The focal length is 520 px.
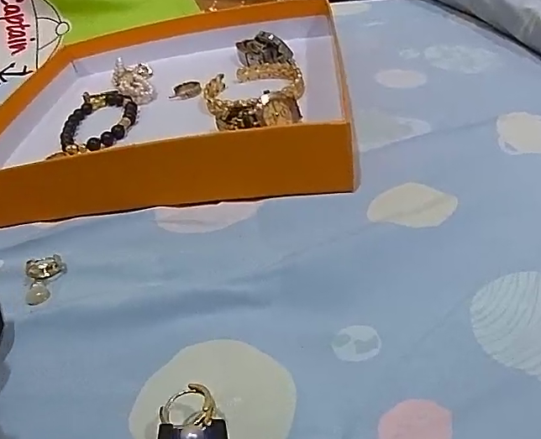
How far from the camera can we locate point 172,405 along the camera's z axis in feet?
0.426

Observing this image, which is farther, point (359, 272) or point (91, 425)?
point (359, 272)

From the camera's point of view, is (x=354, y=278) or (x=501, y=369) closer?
(x=501, y=369)

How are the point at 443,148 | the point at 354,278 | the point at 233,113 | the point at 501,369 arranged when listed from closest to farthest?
1. the point at 501,369
2. the point at 354,278
3. the point at 443,148
4. the point at 233,113

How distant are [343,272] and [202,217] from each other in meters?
0.066

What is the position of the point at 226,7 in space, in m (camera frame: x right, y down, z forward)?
(-0.039, -0.222, 0.509)

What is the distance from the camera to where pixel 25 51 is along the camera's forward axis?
48.4 cm

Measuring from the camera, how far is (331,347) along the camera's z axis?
0.150 m

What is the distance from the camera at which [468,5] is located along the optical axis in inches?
14.17

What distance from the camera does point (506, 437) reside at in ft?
0.385

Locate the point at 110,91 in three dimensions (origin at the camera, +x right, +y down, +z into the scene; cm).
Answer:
(-11.1, -9.5, 35.5)

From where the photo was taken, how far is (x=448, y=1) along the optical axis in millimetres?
390

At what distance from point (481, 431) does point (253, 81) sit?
250mm

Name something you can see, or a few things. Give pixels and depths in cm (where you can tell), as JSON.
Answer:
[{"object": "pearl", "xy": [192, 437]}, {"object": "orange box", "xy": [148, 178], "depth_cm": 21.2}, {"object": "loose earring", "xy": [43, 279], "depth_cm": 19.5}]

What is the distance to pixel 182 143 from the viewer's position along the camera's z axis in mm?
201

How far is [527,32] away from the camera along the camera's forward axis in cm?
29.8

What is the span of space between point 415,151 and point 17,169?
0.579ft

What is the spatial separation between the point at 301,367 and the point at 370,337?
0.075 feet
